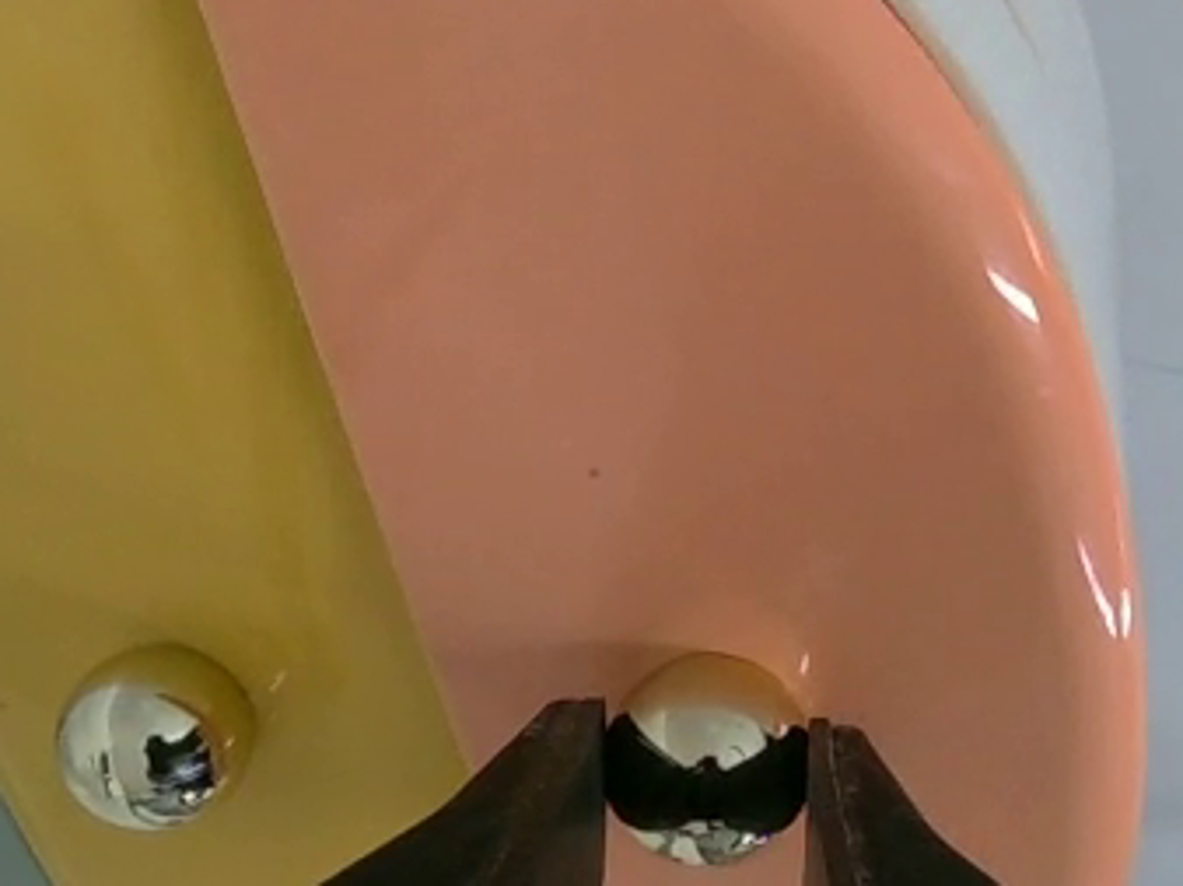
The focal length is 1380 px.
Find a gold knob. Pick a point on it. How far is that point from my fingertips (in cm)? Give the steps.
Where the fingertips would meet: pixel (699, 745), depth ~ 14.9 cm
Gold knob: pixel (152, 737), depth ~ 16.5 cm
Ahead = object depth - fingertip depth = 16.5 - 14.9 = 1.6 cm
Right of the fingertips ~ -6.7 cm
Down from the fingertips ~ 0.1 cm
Total distance = sqrt(ahead**2 + right**2 + down**2) = sqrt(1.6**2 + (-6.7)**2 + 0.1**2) = 6.9 cm
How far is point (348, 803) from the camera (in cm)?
18.6
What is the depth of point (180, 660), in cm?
17.2
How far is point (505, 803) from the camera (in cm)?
11.1
